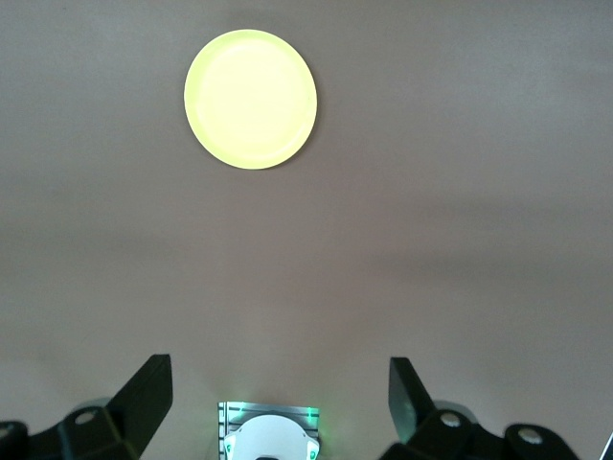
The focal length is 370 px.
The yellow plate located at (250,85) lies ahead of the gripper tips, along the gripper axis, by 38.3 cm.
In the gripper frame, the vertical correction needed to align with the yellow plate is 22.1 cm up.
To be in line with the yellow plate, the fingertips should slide 6.8 cm left.
